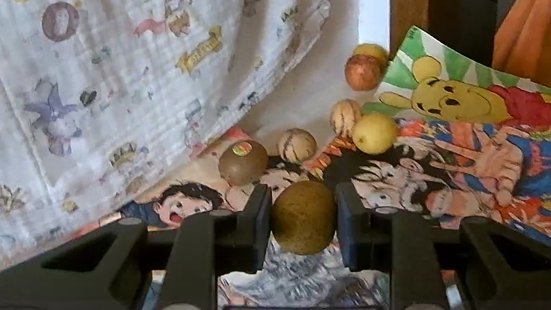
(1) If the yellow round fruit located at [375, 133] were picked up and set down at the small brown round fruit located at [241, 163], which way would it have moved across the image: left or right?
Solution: left
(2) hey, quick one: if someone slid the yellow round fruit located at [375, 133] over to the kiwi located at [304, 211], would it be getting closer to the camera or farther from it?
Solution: closer
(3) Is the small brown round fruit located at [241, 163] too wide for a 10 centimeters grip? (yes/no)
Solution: no
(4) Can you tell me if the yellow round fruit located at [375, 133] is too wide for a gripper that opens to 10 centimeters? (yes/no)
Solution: no
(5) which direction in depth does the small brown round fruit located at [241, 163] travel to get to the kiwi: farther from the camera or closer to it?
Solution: closer
